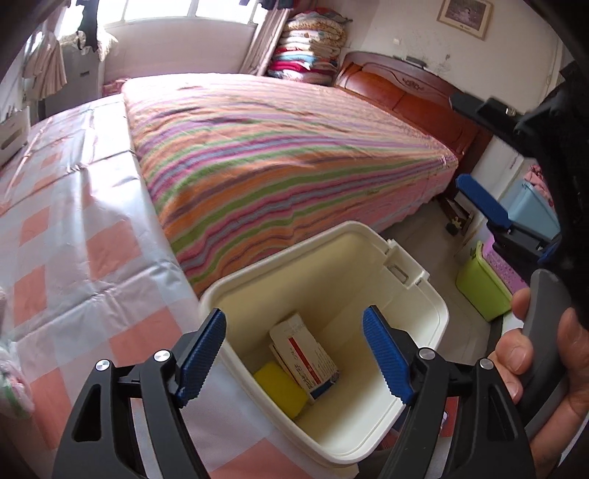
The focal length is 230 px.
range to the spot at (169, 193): 243 millimeters
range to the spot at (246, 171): 284 millimeters
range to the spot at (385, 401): 150 millimeters
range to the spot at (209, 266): 285 millimeters
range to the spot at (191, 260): 248 millimeters
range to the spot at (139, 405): 91 millimeters
